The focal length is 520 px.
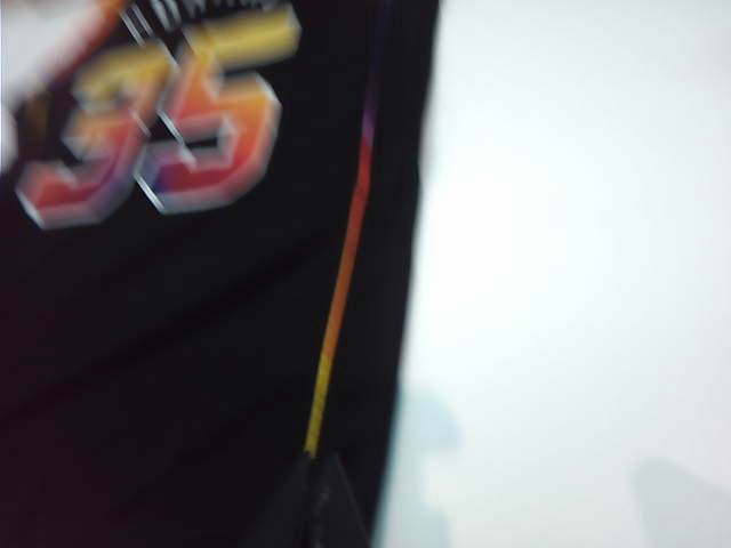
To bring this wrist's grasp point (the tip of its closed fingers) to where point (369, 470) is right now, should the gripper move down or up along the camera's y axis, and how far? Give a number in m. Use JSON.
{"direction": "down", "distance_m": 0.052}

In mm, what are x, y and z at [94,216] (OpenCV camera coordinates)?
(-205, -41, 384)

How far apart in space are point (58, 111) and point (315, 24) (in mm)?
256

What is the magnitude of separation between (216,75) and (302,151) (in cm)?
12.9

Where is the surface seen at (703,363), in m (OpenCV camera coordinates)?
(0.131, 0.036, 0.207)

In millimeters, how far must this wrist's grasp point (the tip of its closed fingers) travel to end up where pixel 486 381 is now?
151

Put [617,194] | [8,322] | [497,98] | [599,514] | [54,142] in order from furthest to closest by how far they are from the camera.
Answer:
[54,142] → [8,322] → [497,98] → [617,194] → [599,514]

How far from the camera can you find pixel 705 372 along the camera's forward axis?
205 mm

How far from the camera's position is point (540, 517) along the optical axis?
205mm

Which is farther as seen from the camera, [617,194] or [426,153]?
[426,153]

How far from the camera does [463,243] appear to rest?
0.878 ft

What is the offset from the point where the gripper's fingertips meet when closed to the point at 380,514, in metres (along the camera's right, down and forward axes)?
(0.013, 0.068, 0.130)

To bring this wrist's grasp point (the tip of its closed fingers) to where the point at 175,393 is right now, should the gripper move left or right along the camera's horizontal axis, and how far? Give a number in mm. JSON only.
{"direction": "left", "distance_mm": 101}

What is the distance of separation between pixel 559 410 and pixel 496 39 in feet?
0.749

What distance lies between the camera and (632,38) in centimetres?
28.8

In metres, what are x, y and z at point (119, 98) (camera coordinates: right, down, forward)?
(-0.215, -0.147, 0.443)

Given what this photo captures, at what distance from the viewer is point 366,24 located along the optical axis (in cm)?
37.4

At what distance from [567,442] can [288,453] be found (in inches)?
5.00

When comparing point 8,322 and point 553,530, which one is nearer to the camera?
point 553,530

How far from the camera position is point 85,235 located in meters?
0.378

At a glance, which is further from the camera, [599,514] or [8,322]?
[8,322]

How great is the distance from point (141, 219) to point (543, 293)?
10.78 inches

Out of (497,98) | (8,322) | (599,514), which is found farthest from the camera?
(8,322)

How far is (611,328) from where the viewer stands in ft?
0.736

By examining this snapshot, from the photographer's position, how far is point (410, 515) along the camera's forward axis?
222mm

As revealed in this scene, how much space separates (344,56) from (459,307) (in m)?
0.212

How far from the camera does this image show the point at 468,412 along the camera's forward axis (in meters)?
0.231
